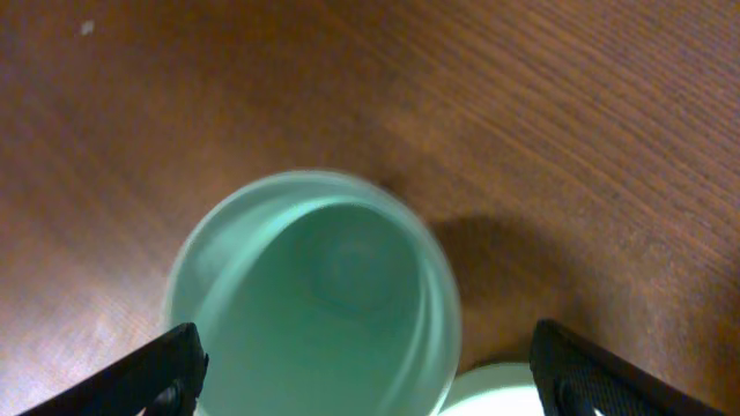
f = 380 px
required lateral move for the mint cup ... left
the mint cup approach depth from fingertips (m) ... 0.070
